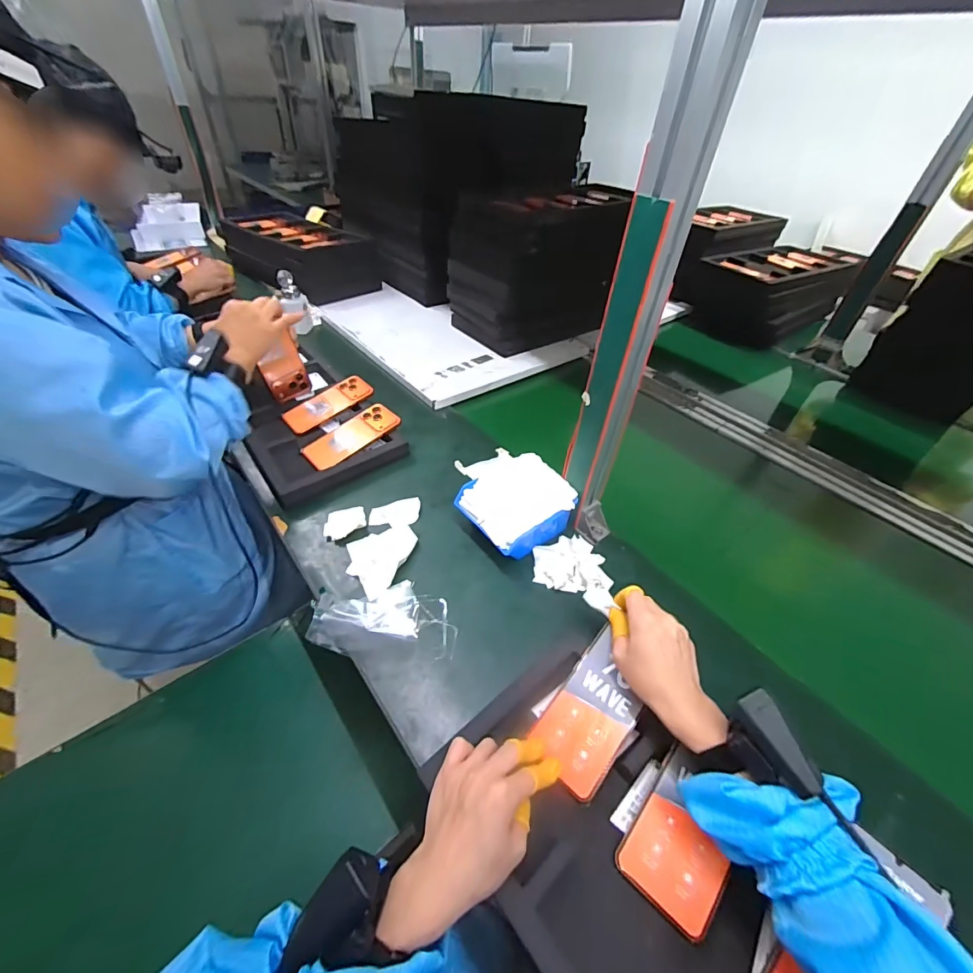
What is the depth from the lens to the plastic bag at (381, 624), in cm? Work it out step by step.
Edges: (309, 623), (456, 630)
Actual size across the line of sight: about 18.3 cm
Apparent size = sqrt((456 - 309)^2 + (630 - 623)^2) = 147 px
Focal length: about 430 px
Distance from the camera = focal length * actual size / apparent size = 430 * 18.3 / 147 = 53.5 cm
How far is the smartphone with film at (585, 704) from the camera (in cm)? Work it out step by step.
Edges: (609, 628), (530, 738)
Actual size across the line of sight: about 13.5 cm
Apparent size = sqrt((609 - 530)^2 + (738 - 628)^2) = 135 px
Distance from the camera = focal length * actual size / apparent size = 430 * 13.5 / 135 = 43.0 cm
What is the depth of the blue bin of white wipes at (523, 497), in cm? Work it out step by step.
Edges: (457, 461), (540, 545)
Actual size across the line of sight: about 17.5 cm
Apparent size = sqrt((540 - 457)^2 + (545 - 461)^2) = 118 px
Distance from the camera = focal length * actual size / apparent size = 430 * 17.5 / 118 = 63.8 cm
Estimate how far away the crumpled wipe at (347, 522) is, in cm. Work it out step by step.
Edges: (323, 532), (366, 519)
Actual size across the line of sight: about 6.8 cm
Apparent size = sqrt((366 - 323)^2 + (532 - 519)^2) = 45 px
Distance from the camera = focal length * actual size / apparent size = 430 * 6.8 / 45 = 65.0 cm
